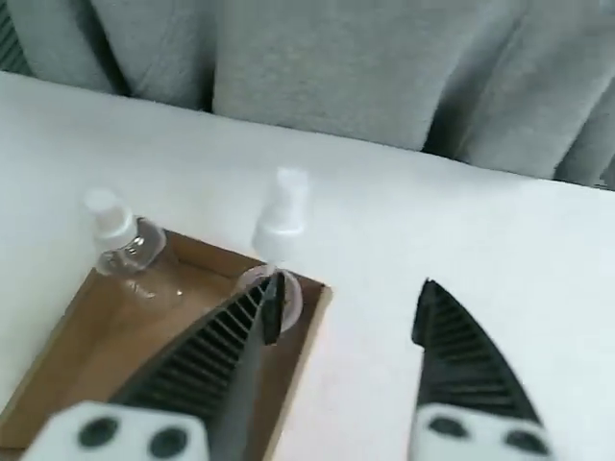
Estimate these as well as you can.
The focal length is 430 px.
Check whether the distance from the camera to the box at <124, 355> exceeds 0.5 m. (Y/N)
N

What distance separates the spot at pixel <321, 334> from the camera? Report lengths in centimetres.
Its depth is about 32.0 cm.

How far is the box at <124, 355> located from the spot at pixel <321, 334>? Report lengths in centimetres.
They're about 14.0 cm apart.

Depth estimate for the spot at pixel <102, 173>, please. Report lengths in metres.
0.369 m, roughly.

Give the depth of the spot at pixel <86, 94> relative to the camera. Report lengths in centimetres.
40.2 cm or so.

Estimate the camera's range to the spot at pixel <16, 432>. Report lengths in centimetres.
The depth is 24.7 cm.

